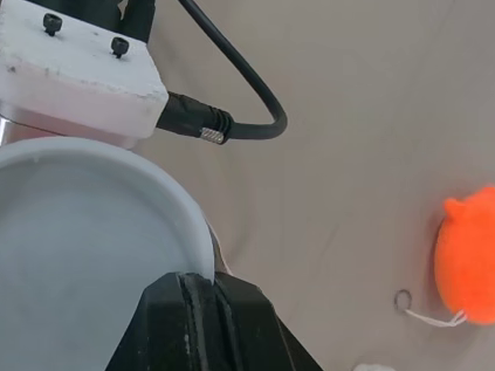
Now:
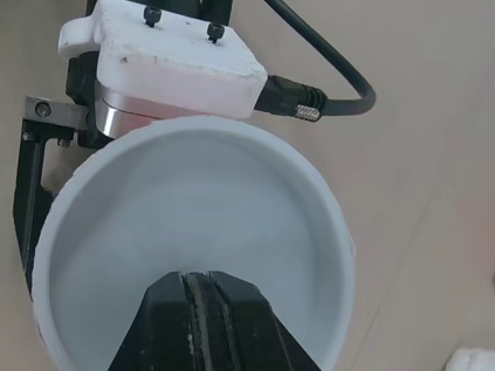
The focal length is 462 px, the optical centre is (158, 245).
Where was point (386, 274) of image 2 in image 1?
[297, 292]
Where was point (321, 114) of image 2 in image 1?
[226, 137]
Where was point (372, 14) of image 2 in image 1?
[297, 40]
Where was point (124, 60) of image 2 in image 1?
[12, 69]
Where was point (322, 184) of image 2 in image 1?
[199, 221]
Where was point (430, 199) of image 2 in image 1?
[341, 222]
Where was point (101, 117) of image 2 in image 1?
out of view
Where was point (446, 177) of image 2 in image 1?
[357, 201]
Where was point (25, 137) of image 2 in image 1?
out of view
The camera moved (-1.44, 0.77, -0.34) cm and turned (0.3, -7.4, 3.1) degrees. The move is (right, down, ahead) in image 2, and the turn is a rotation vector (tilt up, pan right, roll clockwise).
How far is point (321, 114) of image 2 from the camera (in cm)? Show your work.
In image 1: (226, 137)
Lens distortion: small
With the camera's turn undone = (226, 137) rotated by (-0.3, 7.4, -3.1) degrees = (282, 131)
Shift in x = 282 − 321 = -39 px
Pixels from centre = 282 − 158 = 124 px
Depth = (focal length × move right − pixels from centre × move ahead) / shift = (462 × (-1.44) − 124 × (-0.34)) / (-39) = (-665.28 − (-42.16)) / (-39) = -623.12 / (-39) = 16.0 cm
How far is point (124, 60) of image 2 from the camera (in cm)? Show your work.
In image 1: (12, 69)
Lens distortion: small
With the camera's turn undone = (12, 69) rotated by (-0.3, 7.4, -3.1) degrees = (67, 84)
Shift in x = 67 − 124 = -57 px
Pixels from centre = 67 − 158 = -91 px
Depth = (focal length × move right − pixels from centre × move ahead) / shift = (462 × (-1.44) − (-91) × (-0.34)) / (-57) = (-665.28 − 30.94) / (-57) = -696.22 / (-57) = 12.2 cm
